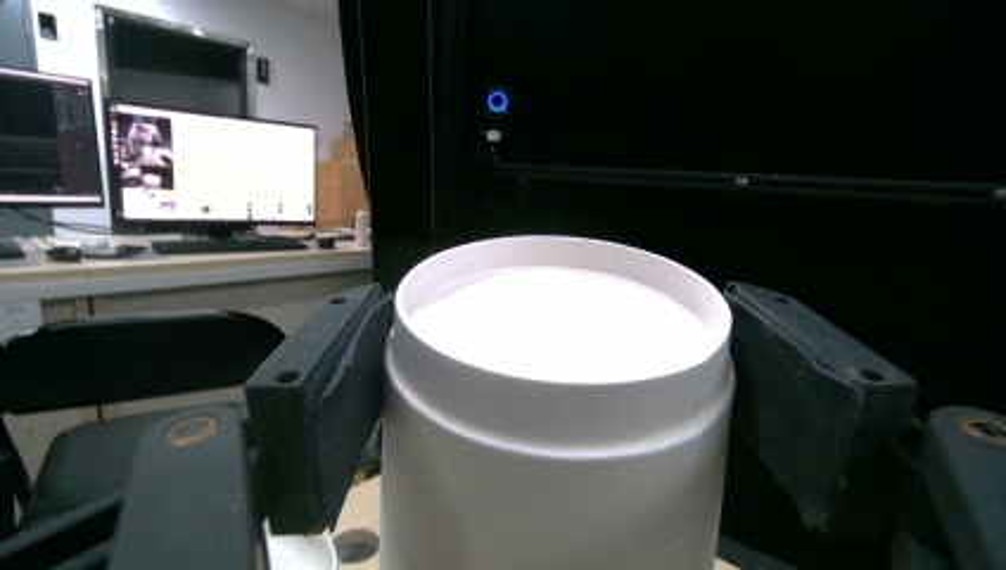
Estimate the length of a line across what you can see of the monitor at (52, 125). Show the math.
Real size ≈ 35.4 cm
Edges: (52, 74), (52, 205)
Size in pixels = 205 - 74 = 131 px
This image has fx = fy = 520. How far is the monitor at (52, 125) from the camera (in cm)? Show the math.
Distance from the camera = focal length · real size / size in pixels = 520 · 35.4 / 131 = 140.5 cm
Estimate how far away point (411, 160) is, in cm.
148.3
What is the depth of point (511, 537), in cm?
7.8
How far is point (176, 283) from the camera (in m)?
1.388
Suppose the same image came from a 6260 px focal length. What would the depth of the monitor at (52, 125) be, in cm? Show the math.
Distance from the camera = focal length · real size / size in pixels = 6260 · 35.4 / 131 = 1691.6 cm
